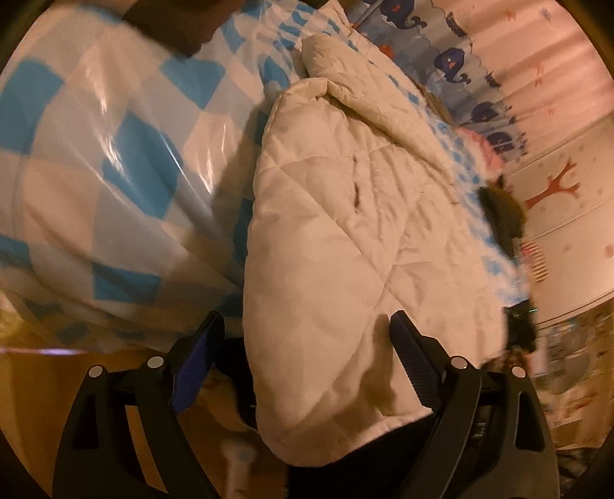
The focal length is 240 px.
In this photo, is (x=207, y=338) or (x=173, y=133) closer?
(x=207, y=338)

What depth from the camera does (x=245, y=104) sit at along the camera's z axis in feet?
0.565

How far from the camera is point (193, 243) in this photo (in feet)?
0.454

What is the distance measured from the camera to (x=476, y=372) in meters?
0.064

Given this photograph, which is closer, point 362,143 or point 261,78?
point 261,78

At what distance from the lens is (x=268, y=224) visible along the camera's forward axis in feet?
0.398

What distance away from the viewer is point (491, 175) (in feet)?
4.043

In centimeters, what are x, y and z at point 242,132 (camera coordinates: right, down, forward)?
(-4.9, -9.4, 16.8)

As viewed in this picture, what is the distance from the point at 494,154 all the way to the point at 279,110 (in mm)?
1864

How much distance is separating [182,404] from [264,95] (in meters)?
0.245

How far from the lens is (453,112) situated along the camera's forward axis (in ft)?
3.452

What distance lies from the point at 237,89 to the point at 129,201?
0.447ft

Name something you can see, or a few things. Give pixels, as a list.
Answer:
- cream quilted jacket (345,238)

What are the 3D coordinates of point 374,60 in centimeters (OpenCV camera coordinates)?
(25.4, -69.3, 63.1)

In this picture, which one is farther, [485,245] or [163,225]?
[485,245]

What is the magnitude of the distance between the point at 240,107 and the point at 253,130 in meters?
0.024

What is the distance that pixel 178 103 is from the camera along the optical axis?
0.381ft

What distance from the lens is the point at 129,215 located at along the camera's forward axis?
0.098 m
